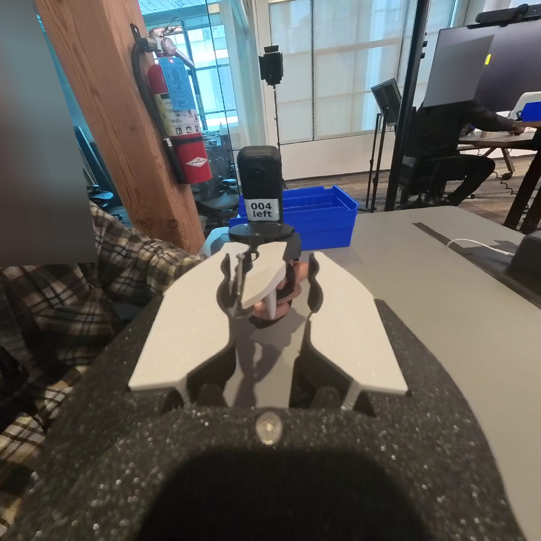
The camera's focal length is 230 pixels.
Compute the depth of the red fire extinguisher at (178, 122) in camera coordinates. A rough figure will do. 64 centimetres
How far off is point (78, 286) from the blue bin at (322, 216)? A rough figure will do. 45 centimetres
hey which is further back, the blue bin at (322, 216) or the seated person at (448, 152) the seated person
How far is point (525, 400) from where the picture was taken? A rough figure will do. 22 centimetres
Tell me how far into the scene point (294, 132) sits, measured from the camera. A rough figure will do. 459 centimetres
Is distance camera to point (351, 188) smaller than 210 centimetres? no
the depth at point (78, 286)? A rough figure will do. 33 centimetres
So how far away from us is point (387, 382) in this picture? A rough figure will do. 6 centimetres
